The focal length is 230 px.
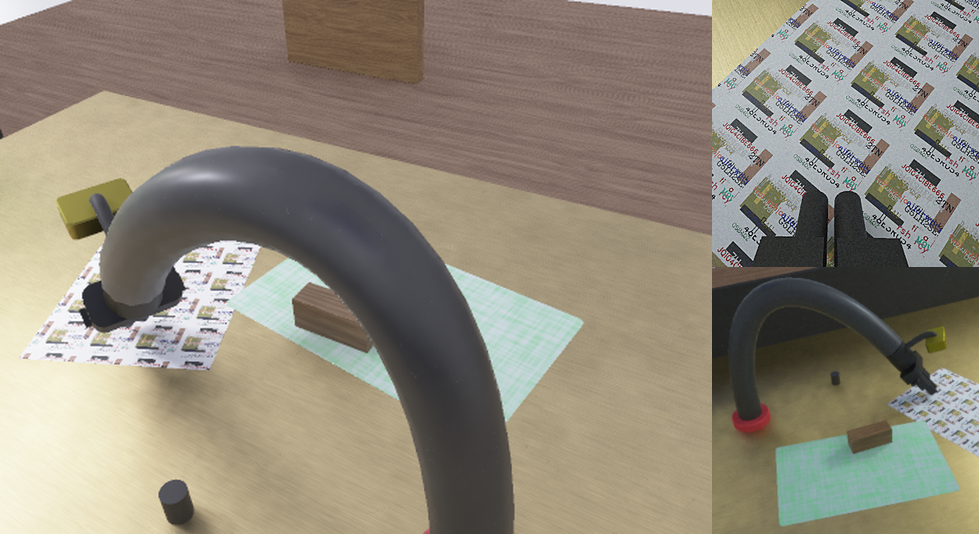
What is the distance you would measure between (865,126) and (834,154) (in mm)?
26

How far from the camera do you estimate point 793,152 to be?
0.140 metres

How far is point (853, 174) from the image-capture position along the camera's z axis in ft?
0.456

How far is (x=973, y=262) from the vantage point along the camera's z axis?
0.427 ft

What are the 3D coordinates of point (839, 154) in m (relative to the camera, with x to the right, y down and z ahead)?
(-0.004, 0.013, 0.142)

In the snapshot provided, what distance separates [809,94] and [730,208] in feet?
0.277

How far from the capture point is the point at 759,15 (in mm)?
167

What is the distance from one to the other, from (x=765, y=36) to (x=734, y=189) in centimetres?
10.7

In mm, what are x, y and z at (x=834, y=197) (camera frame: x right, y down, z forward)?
(-7, 37, 134)

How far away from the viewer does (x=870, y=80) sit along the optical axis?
6.19 inches

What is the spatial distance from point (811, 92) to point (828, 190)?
6.4 cm

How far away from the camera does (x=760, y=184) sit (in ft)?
0.438

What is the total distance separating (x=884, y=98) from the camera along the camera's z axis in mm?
154

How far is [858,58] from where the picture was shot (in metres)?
0.161

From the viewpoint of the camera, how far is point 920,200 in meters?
0.137

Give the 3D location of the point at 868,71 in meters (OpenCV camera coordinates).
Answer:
(0.016, -0.042, 0.159)
